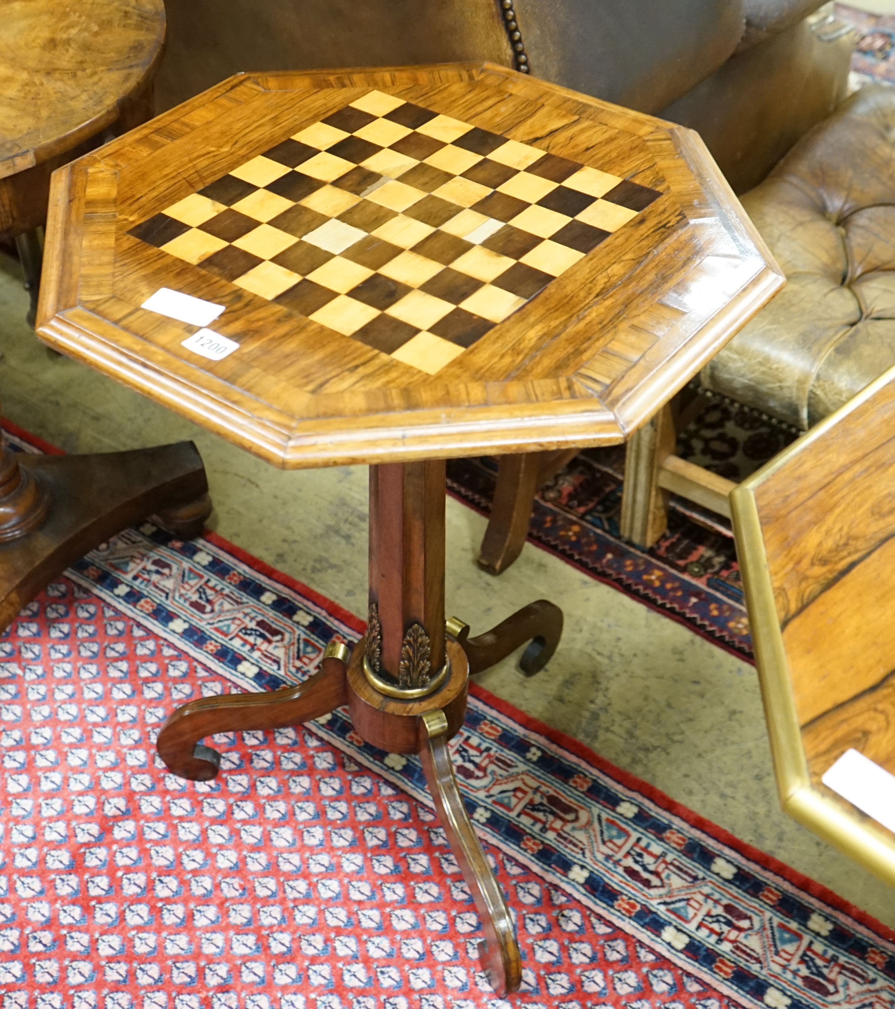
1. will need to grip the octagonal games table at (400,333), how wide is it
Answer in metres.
0.55
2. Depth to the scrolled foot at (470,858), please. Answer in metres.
1.56
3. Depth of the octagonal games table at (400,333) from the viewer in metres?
1.27
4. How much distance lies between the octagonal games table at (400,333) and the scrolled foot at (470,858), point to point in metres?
0.52
